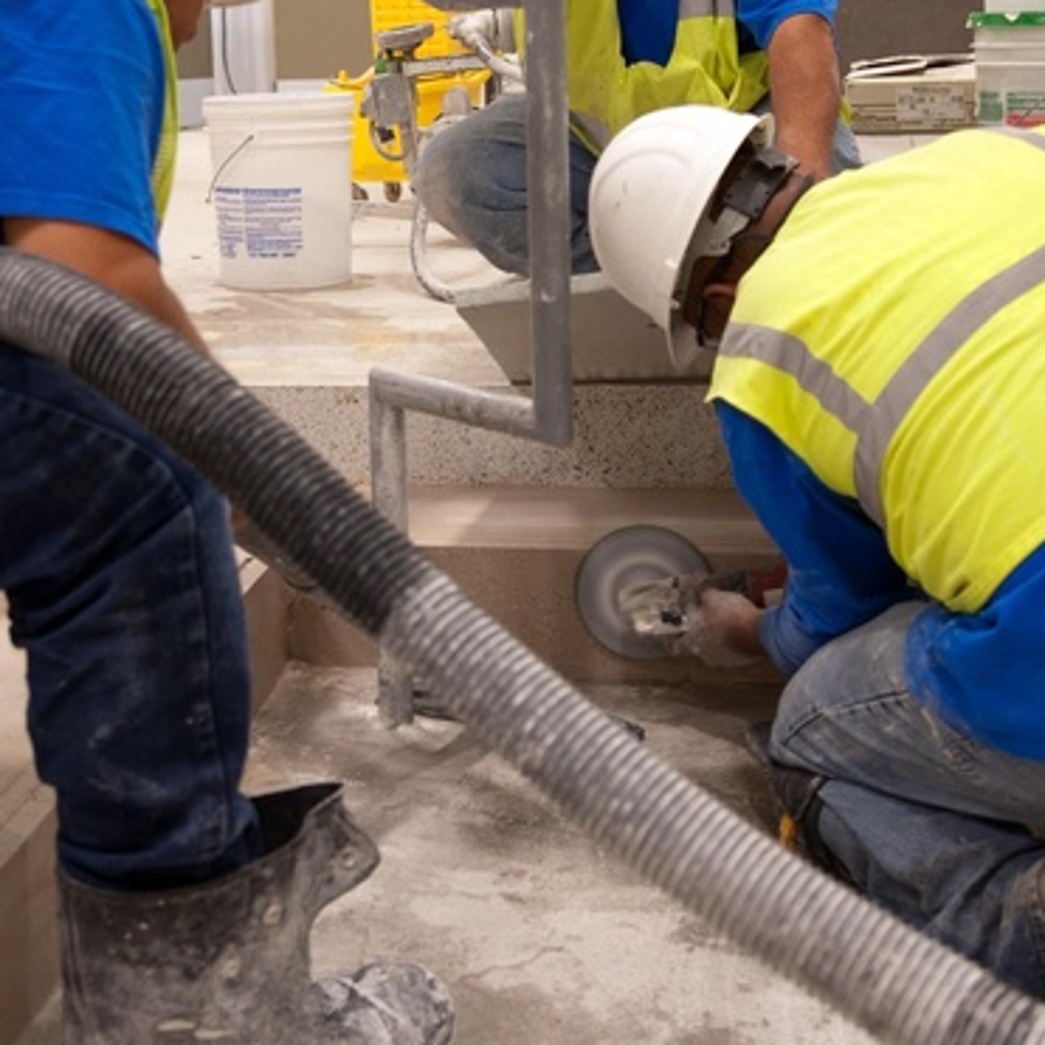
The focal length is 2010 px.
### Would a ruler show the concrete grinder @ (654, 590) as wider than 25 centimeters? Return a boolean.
false

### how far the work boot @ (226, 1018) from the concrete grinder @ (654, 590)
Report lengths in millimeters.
875 millimeters

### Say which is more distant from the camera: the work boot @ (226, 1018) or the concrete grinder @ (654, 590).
the concrete grinder

